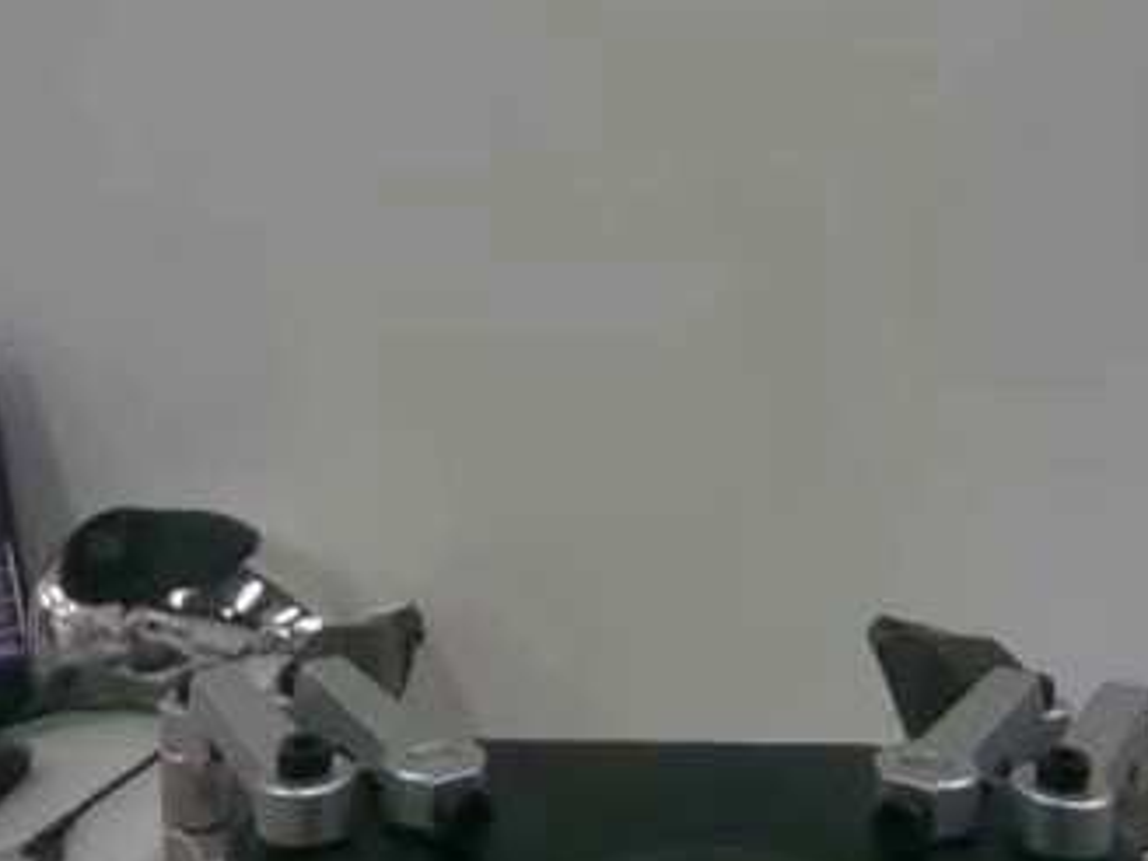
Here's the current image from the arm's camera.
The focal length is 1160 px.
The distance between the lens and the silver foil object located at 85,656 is 686 millimeters.
